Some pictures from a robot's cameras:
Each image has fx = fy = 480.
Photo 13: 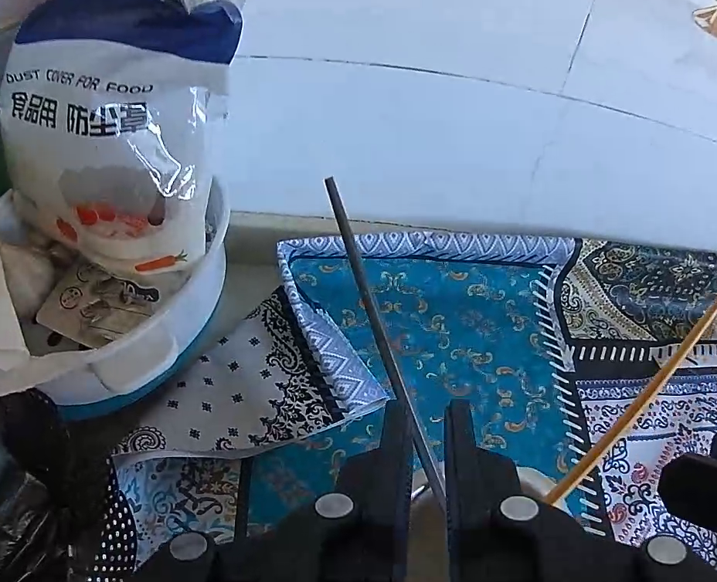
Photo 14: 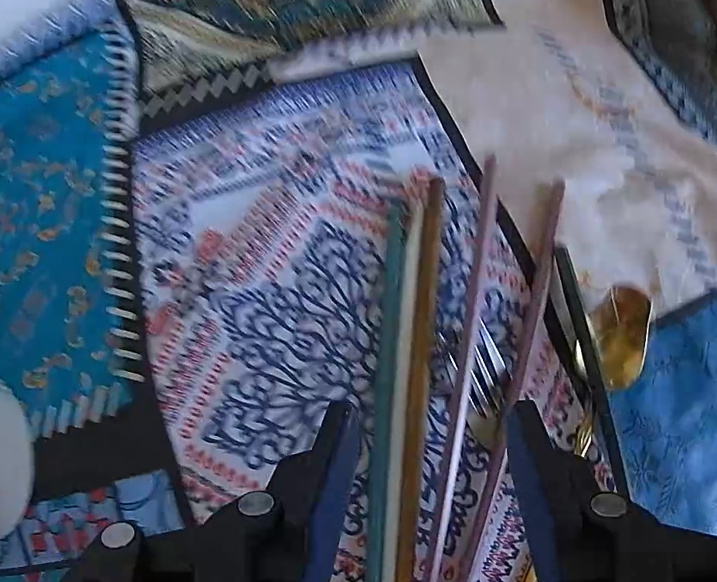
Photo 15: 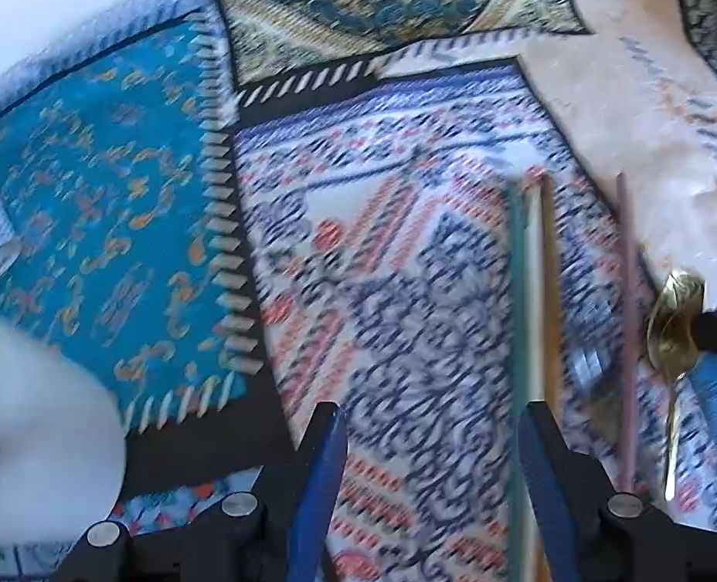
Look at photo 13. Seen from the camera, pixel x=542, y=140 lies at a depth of 297 mm.
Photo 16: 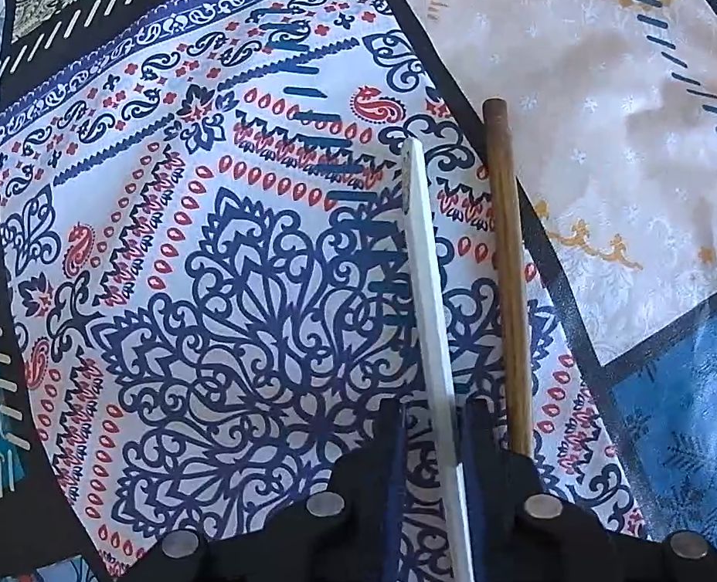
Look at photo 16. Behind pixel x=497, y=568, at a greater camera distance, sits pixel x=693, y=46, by 81 mm.
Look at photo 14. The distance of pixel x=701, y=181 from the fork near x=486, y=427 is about 195 mm.
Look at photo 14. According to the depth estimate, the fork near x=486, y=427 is 176 mm from the camera.
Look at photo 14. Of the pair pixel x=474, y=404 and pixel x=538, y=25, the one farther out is pixel x=538, y=25.
